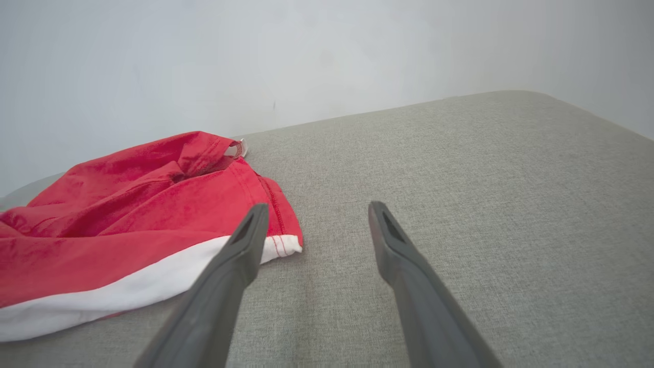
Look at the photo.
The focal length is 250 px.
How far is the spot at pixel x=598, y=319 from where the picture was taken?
The camera is 131 mm from the spot at pixel x=598, y=319.
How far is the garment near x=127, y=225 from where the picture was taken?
The camera is 220 mm from the garment near x=127, y=225.
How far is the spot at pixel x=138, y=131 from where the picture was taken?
The camera is 634 mm from the spot at pixel x=138, y=131.
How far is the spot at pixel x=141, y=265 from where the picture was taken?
The camera is 178 mm from the spot at pixel x=141, y=265.
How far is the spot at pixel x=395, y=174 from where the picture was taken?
The camera is 252 mm from the spot at pixel x=395, y=174.
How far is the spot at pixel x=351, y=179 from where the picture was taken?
The camera is 256 mm from the spot at pixel x=351, y=179.
